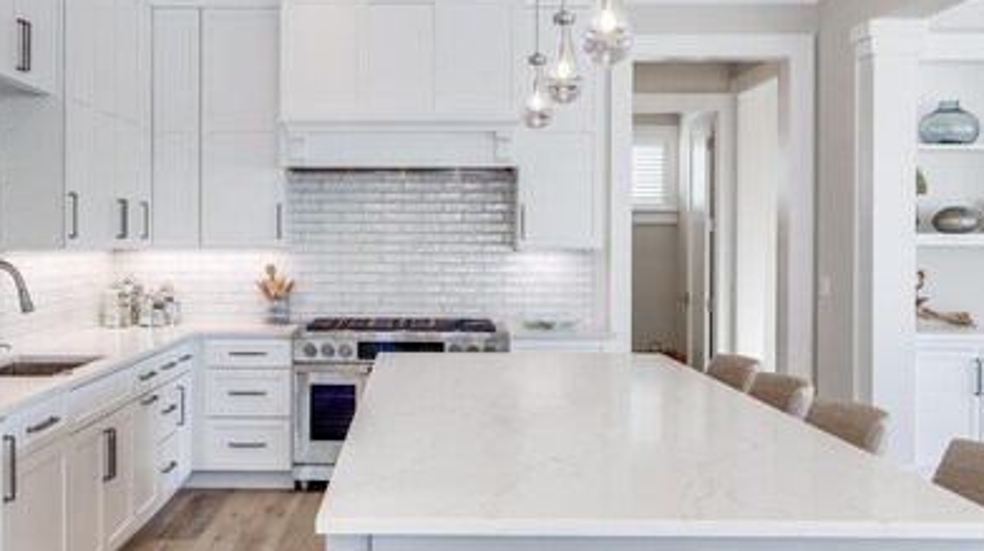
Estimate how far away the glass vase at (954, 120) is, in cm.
560.2
